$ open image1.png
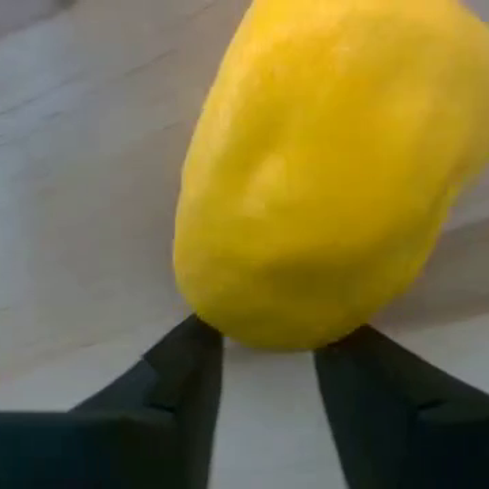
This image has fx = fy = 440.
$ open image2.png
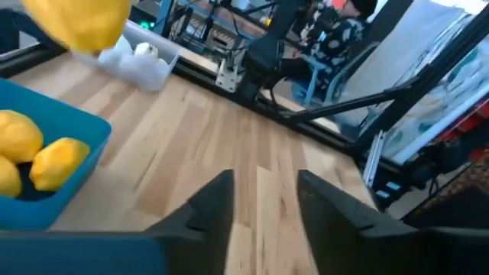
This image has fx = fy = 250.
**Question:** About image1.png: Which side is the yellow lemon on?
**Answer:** right

